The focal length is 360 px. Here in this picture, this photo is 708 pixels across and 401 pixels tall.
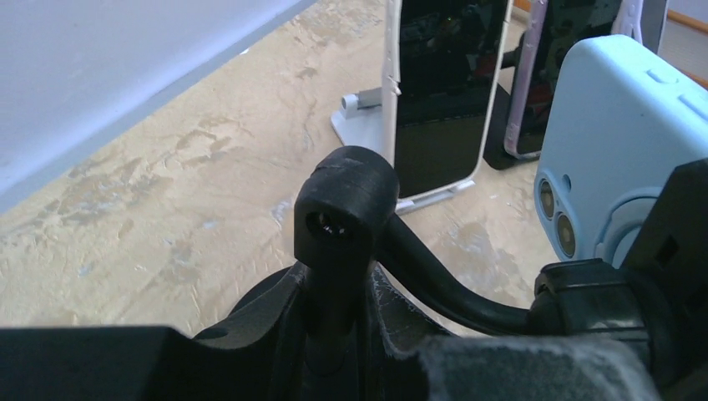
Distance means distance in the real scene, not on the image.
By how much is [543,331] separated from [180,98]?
314 mm

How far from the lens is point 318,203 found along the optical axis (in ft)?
0.24

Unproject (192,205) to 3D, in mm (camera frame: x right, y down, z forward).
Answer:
(-111, 1, 239)

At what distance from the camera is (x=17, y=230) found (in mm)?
214

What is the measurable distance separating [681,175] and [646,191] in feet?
0.05

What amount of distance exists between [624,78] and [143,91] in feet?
1.08

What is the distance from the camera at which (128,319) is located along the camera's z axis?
19.1 cm

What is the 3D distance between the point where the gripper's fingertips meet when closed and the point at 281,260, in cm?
8.5

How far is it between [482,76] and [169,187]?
0.22 meters

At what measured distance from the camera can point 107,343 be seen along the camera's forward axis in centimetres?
3.3

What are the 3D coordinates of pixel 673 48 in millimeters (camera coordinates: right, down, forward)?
(400, -199, 453)

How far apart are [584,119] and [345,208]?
0.07m

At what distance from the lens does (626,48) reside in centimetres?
9.3

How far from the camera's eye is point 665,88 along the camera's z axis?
7.9 centimetres

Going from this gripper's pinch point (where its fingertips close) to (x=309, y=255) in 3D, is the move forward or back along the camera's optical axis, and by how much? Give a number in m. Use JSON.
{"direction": "back", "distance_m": 0.064}

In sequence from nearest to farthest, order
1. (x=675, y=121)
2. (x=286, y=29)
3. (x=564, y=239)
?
1. (x=675, y=121)
2. (x=564, y=239)
3. (x=286, y=29)

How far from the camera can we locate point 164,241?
221 millimetres

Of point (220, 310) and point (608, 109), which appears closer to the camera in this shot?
point (608, 109)

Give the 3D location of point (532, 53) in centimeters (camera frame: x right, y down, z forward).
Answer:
(11.3, -9.9, 23.3)

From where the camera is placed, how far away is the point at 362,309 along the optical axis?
0.09 m

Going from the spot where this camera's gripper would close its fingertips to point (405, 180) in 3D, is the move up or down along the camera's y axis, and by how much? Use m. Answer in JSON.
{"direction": "up", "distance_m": 0.040}

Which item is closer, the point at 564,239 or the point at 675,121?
the point at 675,121

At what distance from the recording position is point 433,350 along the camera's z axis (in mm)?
33

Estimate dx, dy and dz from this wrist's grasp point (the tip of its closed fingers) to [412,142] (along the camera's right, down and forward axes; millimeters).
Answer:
(39, -61, 64)

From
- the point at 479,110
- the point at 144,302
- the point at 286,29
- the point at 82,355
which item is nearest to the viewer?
the point at 82,355

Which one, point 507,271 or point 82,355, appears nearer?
point 82,355

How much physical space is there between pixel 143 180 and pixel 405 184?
0.589 feet
